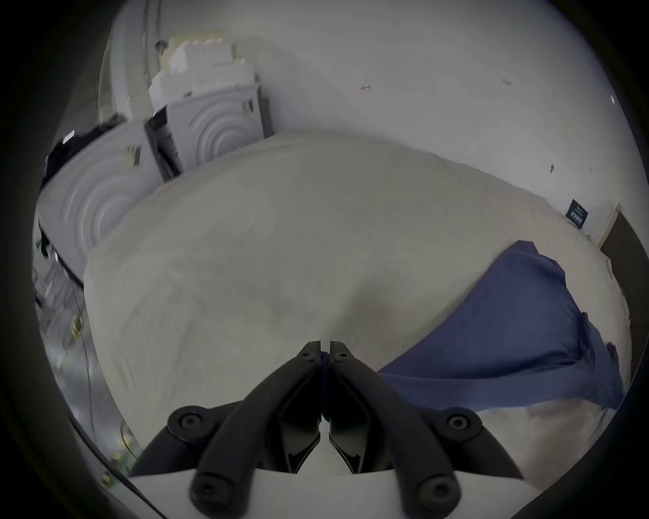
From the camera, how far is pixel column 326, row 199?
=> 36 centimeters
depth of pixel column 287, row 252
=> 27 centimeters
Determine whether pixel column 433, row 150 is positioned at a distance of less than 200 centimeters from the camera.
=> yes
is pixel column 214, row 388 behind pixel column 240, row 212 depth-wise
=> no
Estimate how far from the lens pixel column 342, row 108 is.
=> 78 centimeters
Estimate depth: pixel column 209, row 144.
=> 69 centimeters
